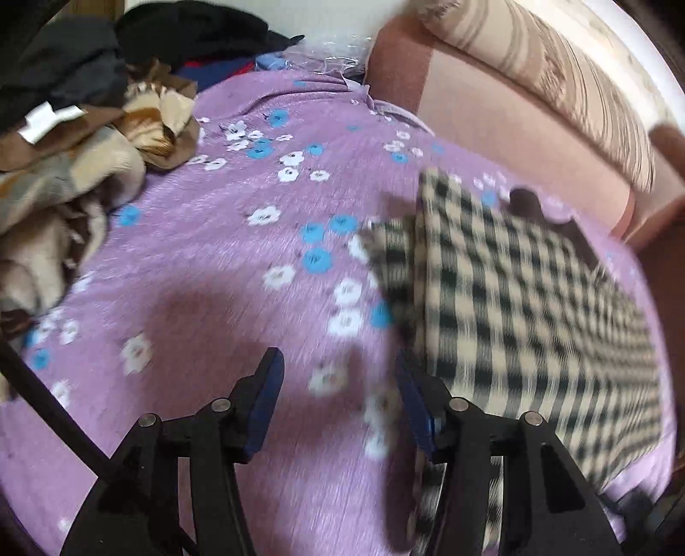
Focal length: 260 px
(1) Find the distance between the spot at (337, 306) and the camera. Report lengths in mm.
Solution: The spot at (337, 306) is at a depth of 168 millimetres.
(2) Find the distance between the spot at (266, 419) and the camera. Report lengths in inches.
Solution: In camera coordinates, the spot at (266, 419) has a depth of 3.3 inches.
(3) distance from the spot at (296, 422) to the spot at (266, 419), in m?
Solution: The actual distance between the spot at (296, 422) and the spot at (266, 419) is close to 0.049 metres.
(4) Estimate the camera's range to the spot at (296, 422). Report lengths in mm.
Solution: Along the camera's viewing axis, the spot at (296, 422) is 126 millimetres out.
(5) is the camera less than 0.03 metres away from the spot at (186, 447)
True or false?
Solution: false
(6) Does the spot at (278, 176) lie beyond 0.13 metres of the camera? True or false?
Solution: true
